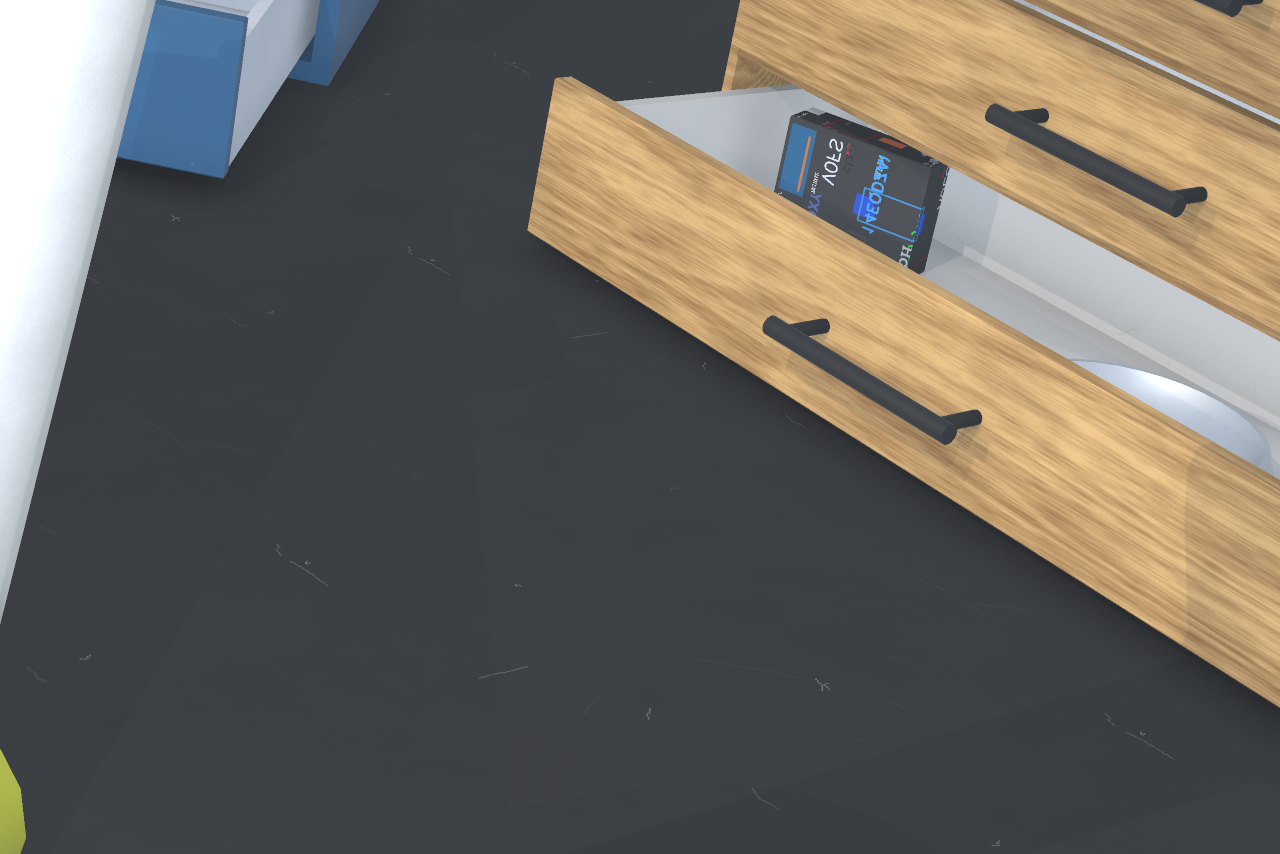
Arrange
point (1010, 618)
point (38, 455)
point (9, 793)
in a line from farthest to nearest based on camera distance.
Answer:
1. point (1010, 618)
2. point (9, 793)
3. point (38, 455)

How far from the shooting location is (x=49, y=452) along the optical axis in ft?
4.385

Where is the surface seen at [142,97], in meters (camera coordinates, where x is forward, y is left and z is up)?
(1.629, 0.280, 0.186)

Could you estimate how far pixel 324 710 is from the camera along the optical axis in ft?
3.865

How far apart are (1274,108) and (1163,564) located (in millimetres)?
252

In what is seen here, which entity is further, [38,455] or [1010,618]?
[1010,618]

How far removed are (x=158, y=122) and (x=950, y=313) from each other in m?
0.485

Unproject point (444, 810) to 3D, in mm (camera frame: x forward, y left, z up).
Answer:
(1128, 76, -150)

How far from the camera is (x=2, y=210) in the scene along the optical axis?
0.699 m

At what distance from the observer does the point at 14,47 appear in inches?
26.73

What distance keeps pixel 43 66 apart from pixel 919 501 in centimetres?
84.0

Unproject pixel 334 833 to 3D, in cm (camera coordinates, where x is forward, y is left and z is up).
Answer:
(110.0, 11.6, -15.5)

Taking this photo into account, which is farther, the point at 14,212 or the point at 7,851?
the point at 7,851

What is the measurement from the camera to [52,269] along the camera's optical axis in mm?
716

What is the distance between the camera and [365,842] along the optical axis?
1098mm

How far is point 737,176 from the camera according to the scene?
1.542m

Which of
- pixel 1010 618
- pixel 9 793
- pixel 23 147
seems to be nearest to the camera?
pixel 23 147

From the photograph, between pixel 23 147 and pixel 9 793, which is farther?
pixel 9 793

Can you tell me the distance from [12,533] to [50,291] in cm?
7.7

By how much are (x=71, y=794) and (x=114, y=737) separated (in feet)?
0.147

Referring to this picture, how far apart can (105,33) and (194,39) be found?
0.943m

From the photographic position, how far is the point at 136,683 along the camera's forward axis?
1170mm

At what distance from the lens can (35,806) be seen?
1.079 meters
